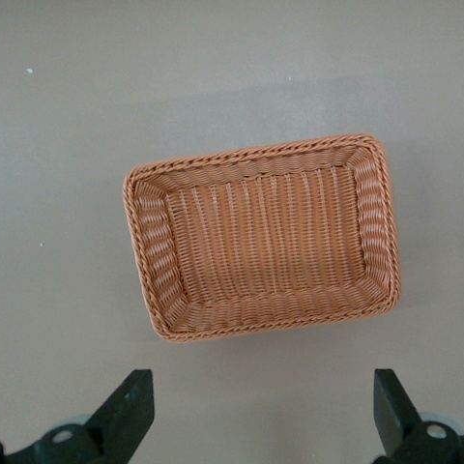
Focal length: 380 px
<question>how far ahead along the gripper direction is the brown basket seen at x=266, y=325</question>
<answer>Around 337 millimetres.</answer>
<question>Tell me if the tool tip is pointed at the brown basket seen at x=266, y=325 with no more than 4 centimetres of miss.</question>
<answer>No.</answer>
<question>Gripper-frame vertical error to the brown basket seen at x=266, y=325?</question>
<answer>Down: 88 millimetres.</answer>
